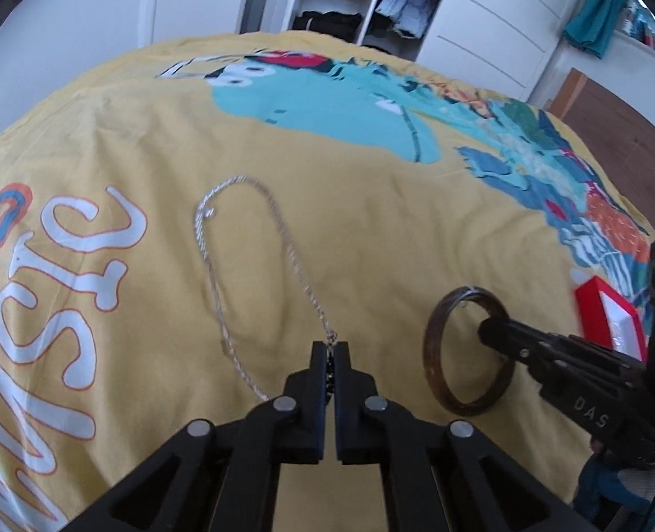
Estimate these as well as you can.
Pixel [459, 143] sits 373 millimetres from the camera.
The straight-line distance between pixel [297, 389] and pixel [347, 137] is 265 millimetres.
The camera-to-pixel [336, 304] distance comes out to 161 millimetres.
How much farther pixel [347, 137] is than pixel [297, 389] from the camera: 191 millimetres.
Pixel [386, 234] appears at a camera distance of 203 millimetres.
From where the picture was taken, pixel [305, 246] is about 180 millimetres away.
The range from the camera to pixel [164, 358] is 113 millimetres.
